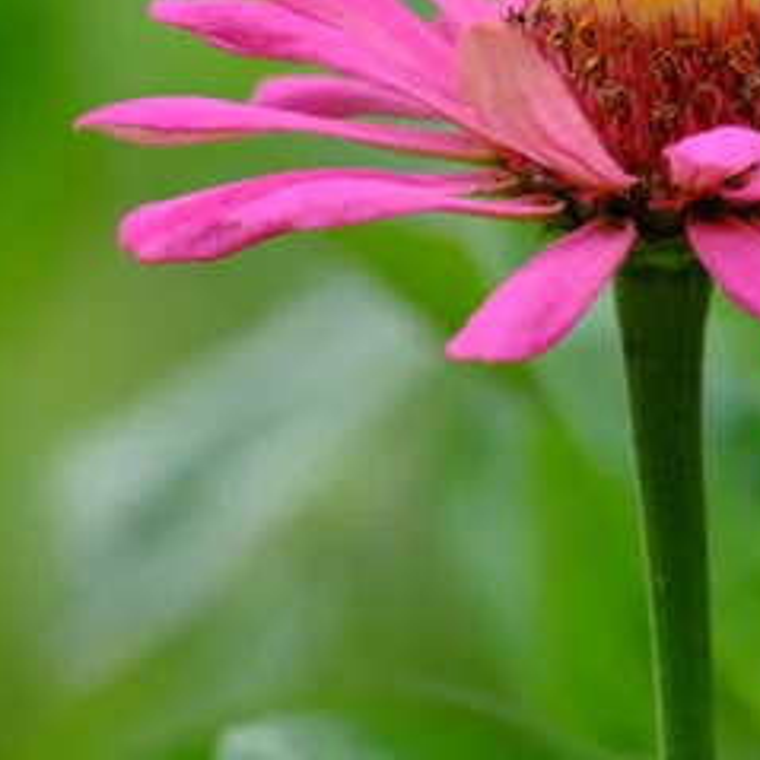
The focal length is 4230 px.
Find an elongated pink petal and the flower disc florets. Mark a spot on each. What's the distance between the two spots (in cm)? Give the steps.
Elongated pink petal: pixel (303, 211), depth ≈ 22.5 cm
Flower disc florets: pixel (675, 11), depth ≈ 26.8 cm
Gap in the image plane ≈ 2.3 cm
Depth gap = 26.8 - 22.5 = 4.3 cm
Straight-line distance = sqrt(gap in the image plane^2 + depth gap^2) = sqrt(2.3^2 + 4.3^2) = 4.9 cm
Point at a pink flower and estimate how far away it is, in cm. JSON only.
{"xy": [682, 68], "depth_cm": 26.5}
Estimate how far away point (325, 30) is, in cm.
24.3
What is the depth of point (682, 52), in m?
0.266
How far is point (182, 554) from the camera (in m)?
0.400
